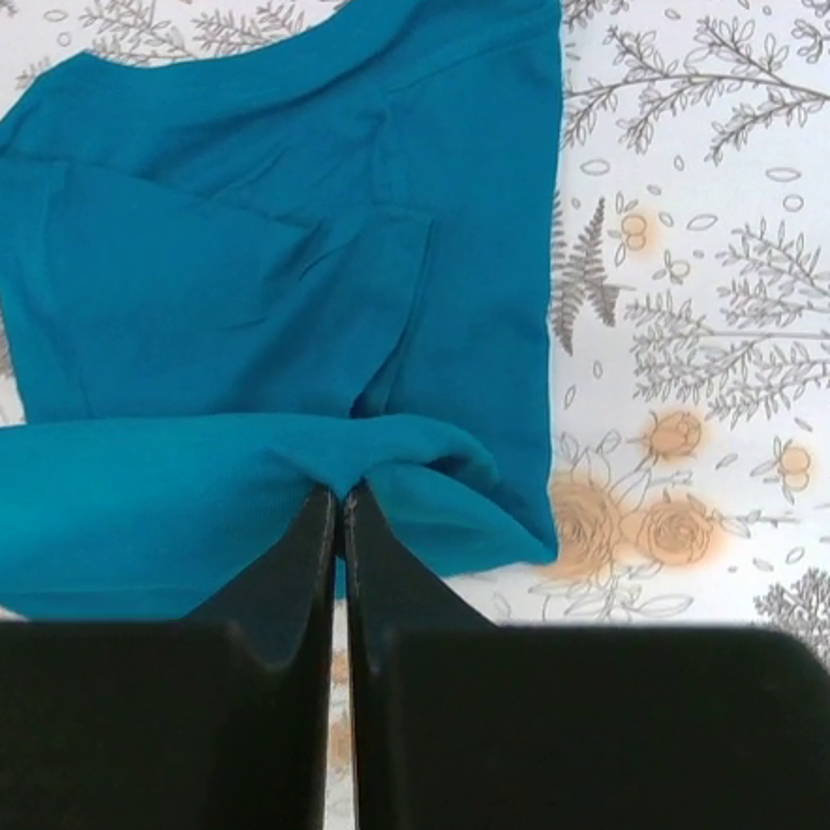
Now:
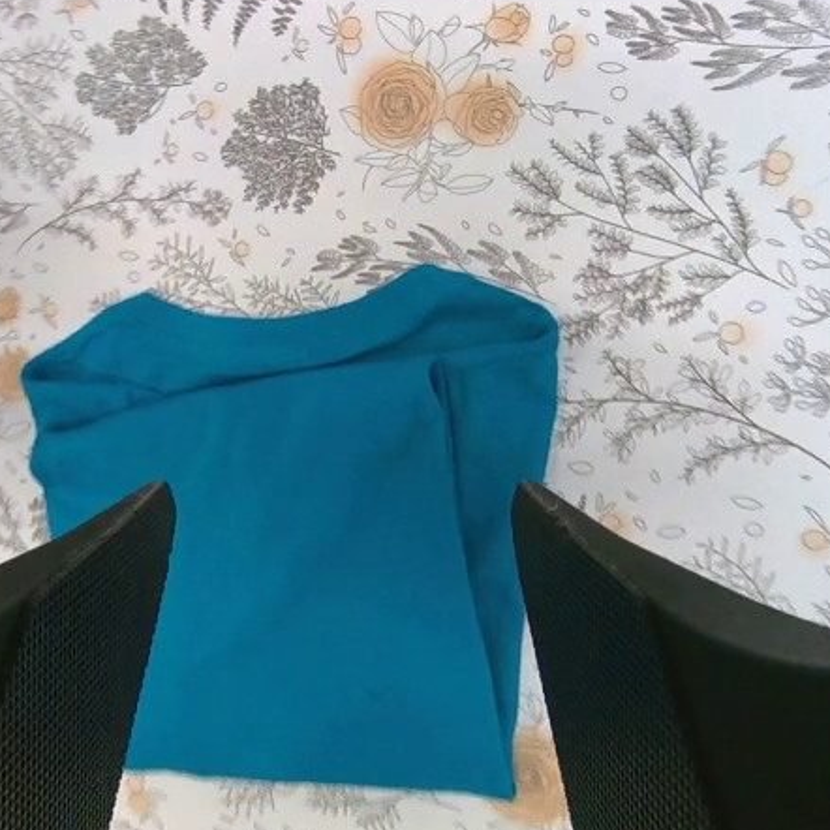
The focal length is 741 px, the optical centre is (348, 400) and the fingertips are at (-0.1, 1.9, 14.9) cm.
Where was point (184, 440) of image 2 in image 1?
[142, 214]
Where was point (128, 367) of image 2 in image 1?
[70, 141]
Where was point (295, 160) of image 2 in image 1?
out of view
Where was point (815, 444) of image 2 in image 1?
out of view
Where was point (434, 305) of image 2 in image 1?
[416, 2]
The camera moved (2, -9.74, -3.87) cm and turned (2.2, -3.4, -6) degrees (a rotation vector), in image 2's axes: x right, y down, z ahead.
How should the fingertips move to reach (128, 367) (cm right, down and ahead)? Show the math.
In image 1: (70, 141)
Lens distortion: small
With the camera's turn undone = (70, 141) rotated by (-2.2, 3.4, 6) degrees = (148, 153)
Shift in y = 153 - 367 = -214 px
Pixels from centre = 153 - 400 = -247 px
Depth = (focal length * move down - pixels from centre * move ahead) / shift = (741 * (-9.74) - (-247) * (-3.87)) / (-214) = (-7217.34 - 955.89) / (-214) = -8173.23 / (-214) = 38.2 cm
Right of the camera = (x - centre x) * depth / focal length = (128 - 348) * 38.2 / 741 = -11.3 cm
Down from the camera = (y - centre y) * depth / focal length = (367 - 400) * 38.2 / 741 = -1.7 cm
Offset = (right, down, depth) - fingertips = (-11.3, -1.7, 38.2) - (-0.1, 1.9, 14.9) = (-11.2, -3.6, 23.3) cm
Is that point where the fingertips would close? no
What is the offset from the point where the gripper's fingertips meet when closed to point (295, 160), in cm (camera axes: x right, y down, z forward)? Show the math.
In image 1: out of view, so can't triangulate
Estimated depth ~ 35.1 cm
Right of the camera = (x - centre x) * depth / focal length = (295 - 348) * 35.1 / 741 = -2.5 cm
Down from the camera = (y - centre y) * depth / focal length = (160 - 400) * 35.1 / 741 = -11.4 cm
Offset = (right, down, depth) - fingertips = (-2.5, -11.4, 35.1) - (-0.1, 1.9, 14.9) = (-2.4, -13.3, 20.2) cm
Is that point where the fingertips would close? no
